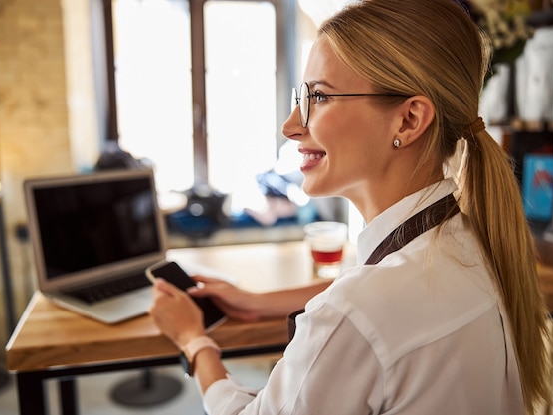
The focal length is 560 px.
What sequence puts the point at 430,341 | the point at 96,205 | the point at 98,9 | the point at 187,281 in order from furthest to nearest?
the point at 98,9 > the point at 96,205 > the point at 187,281 > the point at 430,341

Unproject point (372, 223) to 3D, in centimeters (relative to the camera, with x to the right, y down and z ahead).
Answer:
(15, 3, 91)

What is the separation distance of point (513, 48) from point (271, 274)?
1032 mm

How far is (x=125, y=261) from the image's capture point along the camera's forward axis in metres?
1.59

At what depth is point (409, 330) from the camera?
2.31 feet

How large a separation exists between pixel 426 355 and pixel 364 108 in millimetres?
375

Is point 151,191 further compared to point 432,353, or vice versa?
point 151,191

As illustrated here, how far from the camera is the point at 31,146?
3.13m

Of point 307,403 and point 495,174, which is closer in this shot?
point 307,403

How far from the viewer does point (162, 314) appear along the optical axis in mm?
1186

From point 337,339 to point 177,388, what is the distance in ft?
7.87

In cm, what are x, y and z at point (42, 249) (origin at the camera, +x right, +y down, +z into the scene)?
(-59, 11, 143)

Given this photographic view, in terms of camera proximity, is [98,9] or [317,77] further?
[98,9]

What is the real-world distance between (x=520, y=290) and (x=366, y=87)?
390 mm

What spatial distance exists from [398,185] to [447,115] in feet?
0.43

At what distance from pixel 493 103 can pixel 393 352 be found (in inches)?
68.7

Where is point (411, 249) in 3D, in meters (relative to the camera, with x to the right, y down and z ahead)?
(0.19, 0.06, 0.78)

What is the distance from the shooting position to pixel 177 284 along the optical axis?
1.30 m

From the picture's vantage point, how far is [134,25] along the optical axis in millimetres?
4035

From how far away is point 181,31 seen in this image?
4.06 m

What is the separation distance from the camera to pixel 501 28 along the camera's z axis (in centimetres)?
171

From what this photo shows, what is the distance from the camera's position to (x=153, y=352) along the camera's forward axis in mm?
1208

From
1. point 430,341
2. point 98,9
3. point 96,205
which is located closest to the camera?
point 430,341
